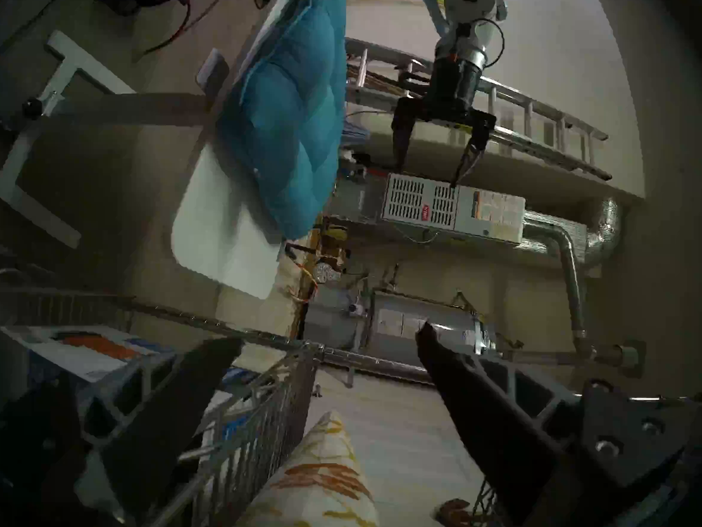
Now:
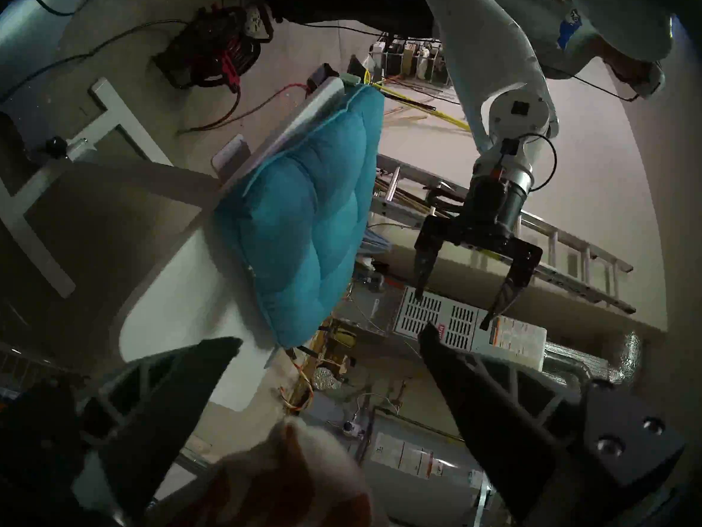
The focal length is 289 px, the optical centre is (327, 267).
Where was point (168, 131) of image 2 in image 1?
[125, 60]
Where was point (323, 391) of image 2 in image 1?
[325, 283]
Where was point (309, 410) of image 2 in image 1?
[317, 300]
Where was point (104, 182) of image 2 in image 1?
[78, 128]
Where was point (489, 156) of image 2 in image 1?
[447, 39]
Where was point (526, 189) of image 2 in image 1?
[481, 66]
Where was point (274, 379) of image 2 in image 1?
[281, 279]
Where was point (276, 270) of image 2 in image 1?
[277, 169]
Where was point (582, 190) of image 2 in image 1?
[555, 60]
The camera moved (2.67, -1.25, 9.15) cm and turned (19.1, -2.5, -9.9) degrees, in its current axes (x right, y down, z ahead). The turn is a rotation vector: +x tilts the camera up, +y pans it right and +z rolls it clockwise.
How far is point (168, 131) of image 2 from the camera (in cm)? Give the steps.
Match in image 1: (125, 60)
Lens distortion: too large to triangulate
Estimated depth: about 105.2 cm
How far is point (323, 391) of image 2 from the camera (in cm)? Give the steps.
Match in image 1: (325, 283)
Lens distortion: small
Corrected for the turn = (325, 283) rotated by (-19.1, 2.5, 9.9) degrees = (326, 385)
Disparity in y = 385 - 391 = -6 px, too small to triangulate
Estimated depth: about 204.3 cm
